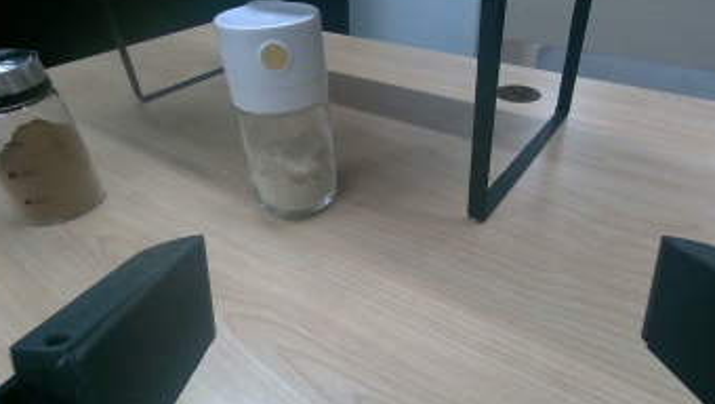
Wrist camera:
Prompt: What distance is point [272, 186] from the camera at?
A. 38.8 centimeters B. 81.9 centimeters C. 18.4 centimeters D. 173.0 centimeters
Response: A. 38.8 centimeters

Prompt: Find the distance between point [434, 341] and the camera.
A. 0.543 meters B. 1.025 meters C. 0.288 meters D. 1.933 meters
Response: C. 0.288 meters

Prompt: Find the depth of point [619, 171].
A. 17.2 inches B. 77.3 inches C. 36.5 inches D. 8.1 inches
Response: A. 17.2 inches

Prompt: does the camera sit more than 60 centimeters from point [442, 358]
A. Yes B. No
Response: B. No

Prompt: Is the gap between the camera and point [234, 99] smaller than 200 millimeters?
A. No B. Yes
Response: A. No

